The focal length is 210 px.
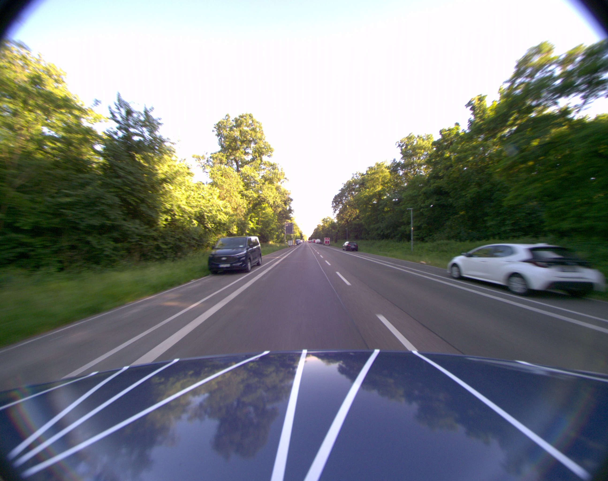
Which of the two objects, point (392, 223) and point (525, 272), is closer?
point (525, 272)

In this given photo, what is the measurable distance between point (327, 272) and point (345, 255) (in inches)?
481

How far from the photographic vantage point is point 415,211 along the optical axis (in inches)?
1166

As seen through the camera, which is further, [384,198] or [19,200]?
[384,198]

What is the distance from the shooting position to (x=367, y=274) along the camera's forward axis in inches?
392

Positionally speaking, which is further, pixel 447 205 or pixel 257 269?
pixel 447 205

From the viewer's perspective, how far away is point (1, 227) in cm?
932

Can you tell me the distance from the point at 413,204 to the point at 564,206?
17497 millimetres

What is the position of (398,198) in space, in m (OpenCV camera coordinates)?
(16.08, -7.60, 36.95)

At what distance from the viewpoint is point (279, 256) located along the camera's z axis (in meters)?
24.0

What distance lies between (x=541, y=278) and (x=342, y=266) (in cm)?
845

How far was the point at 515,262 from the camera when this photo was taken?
621 centimetres

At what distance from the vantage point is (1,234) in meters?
9.27

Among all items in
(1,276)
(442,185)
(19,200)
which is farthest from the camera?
(442,185)

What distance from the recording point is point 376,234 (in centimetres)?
4884

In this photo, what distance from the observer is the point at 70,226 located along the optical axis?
10.7 metres

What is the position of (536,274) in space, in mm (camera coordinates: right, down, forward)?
(6101, 823, 5638)

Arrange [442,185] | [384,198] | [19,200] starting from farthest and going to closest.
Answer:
[384,198] > [442,185] > [19,200]

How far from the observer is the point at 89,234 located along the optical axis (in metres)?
11.9

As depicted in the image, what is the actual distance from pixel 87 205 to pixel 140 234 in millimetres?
3083

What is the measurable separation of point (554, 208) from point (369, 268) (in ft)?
34.3

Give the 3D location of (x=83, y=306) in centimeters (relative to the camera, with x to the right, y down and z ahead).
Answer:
(-559, 161, 540)

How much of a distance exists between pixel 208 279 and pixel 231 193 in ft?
73.4
